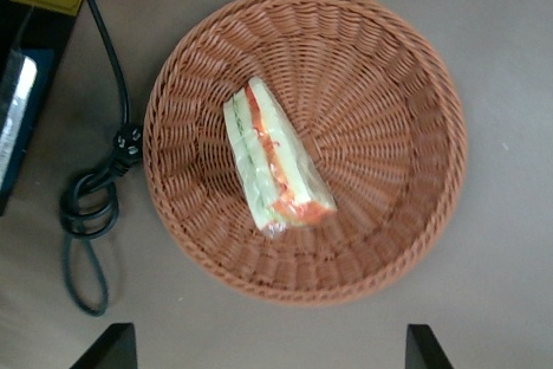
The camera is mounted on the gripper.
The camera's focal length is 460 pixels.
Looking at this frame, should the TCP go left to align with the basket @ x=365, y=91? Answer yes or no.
no
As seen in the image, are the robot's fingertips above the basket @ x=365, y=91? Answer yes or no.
no
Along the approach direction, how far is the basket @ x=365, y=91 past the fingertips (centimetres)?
29.4 centimetres
